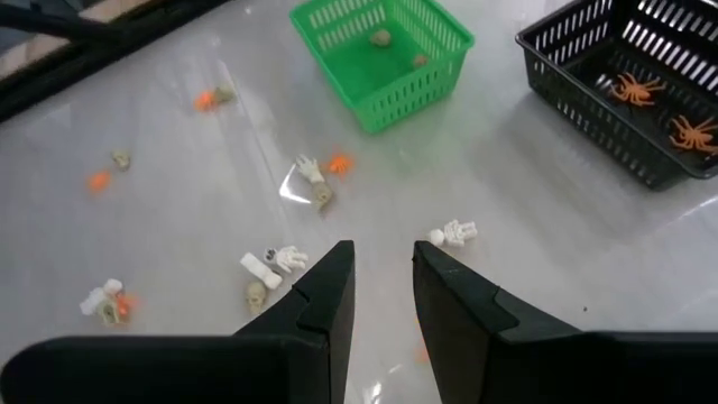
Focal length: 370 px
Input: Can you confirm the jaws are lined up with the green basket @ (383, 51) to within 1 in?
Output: no
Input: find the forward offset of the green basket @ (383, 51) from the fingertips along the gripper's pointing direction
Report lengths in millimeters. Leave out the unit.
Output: 312
